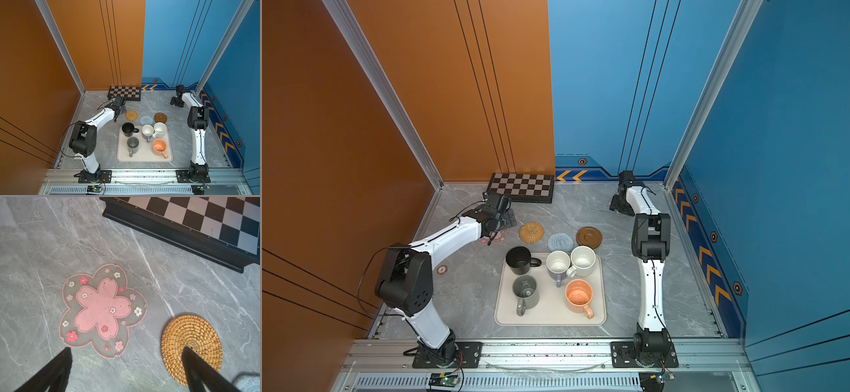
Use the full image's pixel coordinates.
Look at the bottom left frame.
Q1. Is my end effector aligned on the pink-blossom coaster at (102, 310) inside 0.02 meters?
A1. no

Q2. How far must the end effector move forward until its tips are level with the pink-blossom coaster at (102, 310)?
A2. 104 millimeters

